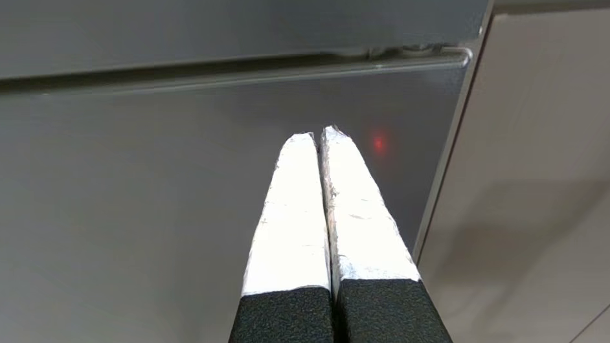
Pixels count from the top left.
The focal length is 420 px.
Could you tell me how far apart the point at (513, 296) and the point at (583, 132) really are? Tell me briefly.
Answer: Roughly 28.5 centimeters.
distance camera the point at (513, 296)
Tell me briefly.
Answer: Roughly 56.6 centimeters from the viewpoint.
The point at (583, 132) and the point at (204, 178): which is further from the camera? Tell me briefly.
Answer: Looks like the point at (583, 132).
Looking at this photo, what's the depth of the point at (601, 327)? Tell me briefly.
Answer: I'd estimate 66.8 centimeters.
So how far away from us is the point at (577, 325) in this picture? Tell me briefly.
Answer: Looks like 65.7 centimeters.
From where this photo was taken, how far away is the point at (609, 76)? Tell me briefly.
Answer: Maybe 32.3 centimeters.
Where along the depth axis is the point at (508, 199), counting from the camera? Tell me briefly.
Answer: 41.7 centimeters.
